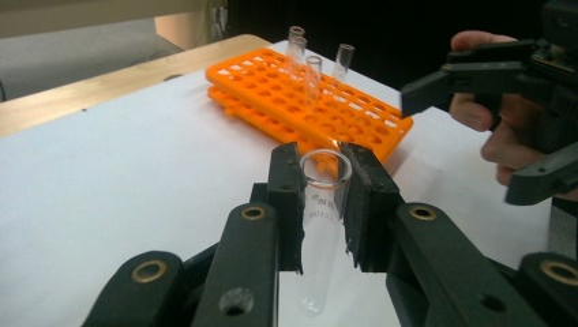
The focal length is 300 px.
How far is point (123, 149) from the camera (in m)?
0.315
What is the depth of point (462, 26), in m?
0.887
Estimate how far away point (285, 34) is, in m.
1.426
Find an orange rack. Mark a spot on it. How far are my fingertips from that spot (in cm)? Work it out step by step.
Where the fingertips would meet: at (315, 168), depth ~ 11.2 cm
Orange rack: at (254, 90), depth ~ 35.0 cm
Ahead = object depth - fingertip depth = 35.0 - 11.2 = 23.8 cm
Right of the fingertips ~ -5.1 cm
Down from the fingertips ~ -8.8 cm
Total distance = sqrt(ahead**2 + right**2 + down**2) = sqrt(23.8**2 + (-5.1)**2 + (-8.8)**2) = 25.9 cm
